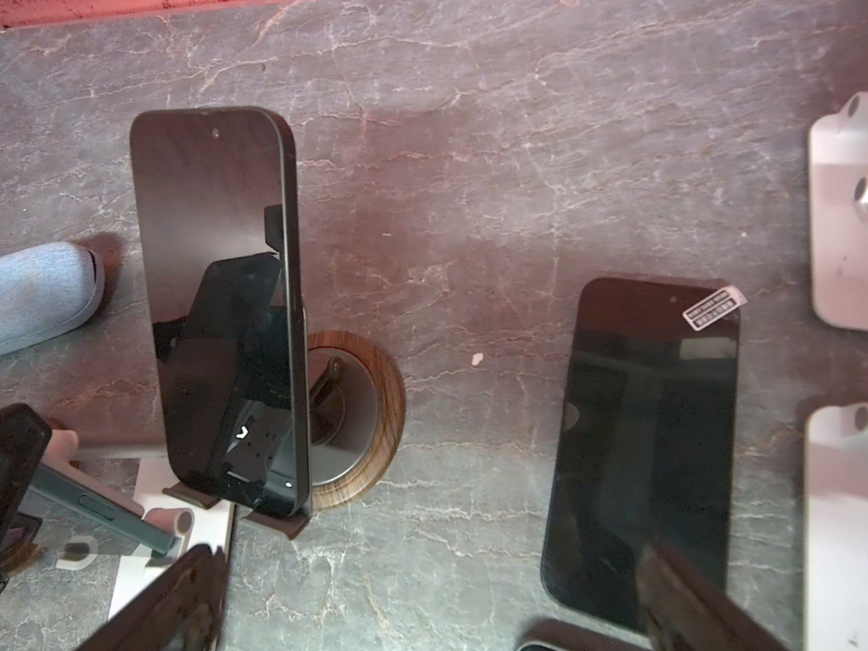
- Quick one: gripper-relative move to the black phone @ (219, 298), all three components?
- 3.0 inches left; 0.8 inches up; 3.6 inches forward.
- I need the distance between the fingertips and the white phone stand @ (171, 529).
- Approx. 6.4 inches.
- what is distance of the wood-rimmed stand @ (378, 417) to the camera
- Approx. 9.1 inches.
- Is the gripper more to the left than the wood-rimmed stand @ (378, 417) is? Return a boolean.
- False
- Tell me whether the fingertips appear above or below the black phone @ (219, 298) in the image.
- Below.
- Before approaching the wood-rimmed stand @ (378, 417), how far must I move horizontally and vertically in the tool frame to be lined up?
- 0.8 inches left; 2.3 inches down.
